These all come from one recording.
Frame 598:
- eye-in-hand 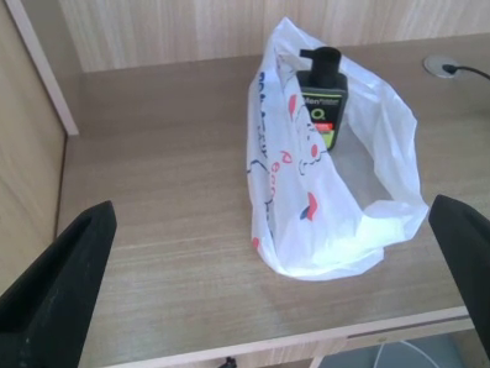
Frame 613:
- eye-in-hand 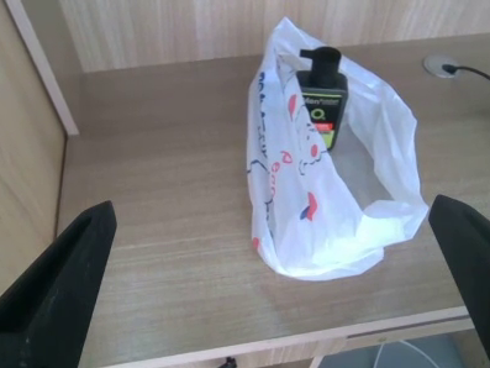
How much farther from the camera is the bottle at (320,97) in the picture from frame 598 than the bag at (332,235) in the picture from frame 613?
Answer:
131 mm
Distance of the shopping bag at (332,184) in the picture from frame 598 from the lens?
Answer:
~332 mm
